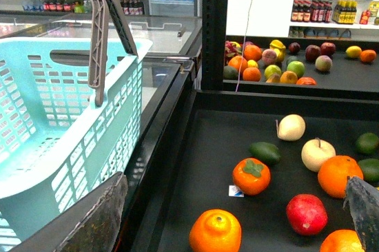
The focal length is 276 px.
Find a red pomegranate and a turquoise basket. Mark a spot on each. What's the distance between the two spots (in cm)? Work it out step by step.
Red pomegranate: pixel (306, 214), depth ≈ 51.4 cm
Turquoise basket: pixel (53, 116), depth ≈ 54.5 cm
Difference across the image ≈ 52.9 cm
Depth difference = 54.5 - 51.4 = 3.1 cm
Distance = √(difference across the image² + depth difference²) = √(52.9² + 3.1²) = 53.0 cm
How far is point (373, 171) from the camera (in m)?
0.667
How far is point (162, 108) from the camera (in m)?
0.669
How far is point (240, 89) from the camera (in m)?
1.020
